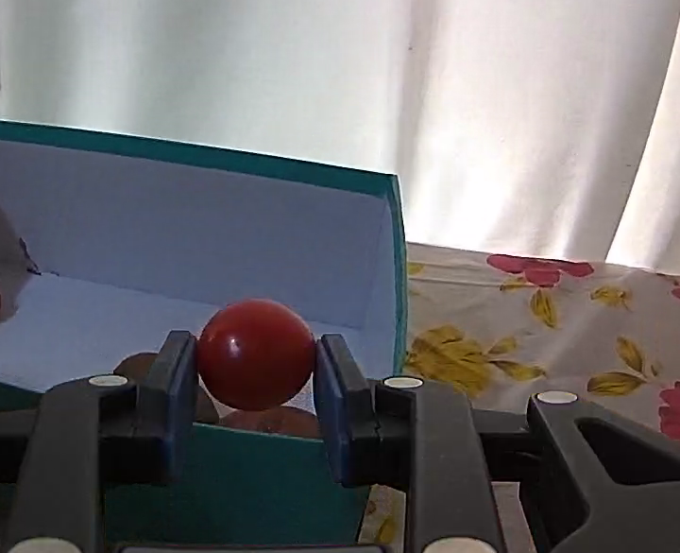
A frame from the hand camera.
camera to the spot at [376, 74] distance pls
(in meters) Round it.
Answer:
It's roughly 0.47 meters from the lens.
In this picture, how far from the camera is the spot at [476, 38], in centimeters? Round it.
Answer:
It's 45 centimeters away.
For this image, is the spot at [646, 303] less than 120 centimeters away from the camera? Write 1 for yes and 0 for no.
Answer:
1
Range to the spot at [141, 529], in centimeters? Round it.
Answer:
Maybe 25 centimeters.
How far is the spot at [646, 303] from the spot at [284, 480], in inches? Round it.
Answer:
That's roughly 15 inches.
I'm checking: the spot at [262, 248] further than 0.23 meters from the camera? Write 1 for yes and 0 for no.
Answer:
1
